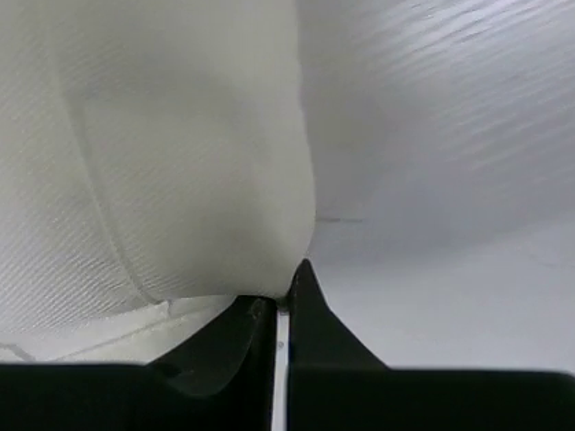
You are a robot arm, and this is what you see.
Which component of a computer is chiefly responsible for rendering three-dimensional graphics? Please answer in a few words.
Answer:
The graphics processing unit (GPU).
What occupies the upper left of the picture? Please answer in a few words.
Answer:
A piece of light-coloured fabric.
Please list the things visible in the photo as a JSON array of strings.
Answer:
["cream-coloured fabric with seams", "dark gripper fingers", "pale, smooth surface"]
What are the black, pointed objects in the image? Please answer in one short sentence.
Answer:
They are the fingers of the gripper.
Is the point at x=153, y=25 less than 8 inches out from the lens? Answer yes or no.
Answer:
Yes.
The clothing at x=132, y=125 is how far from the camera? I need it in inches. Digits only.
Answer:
4.8
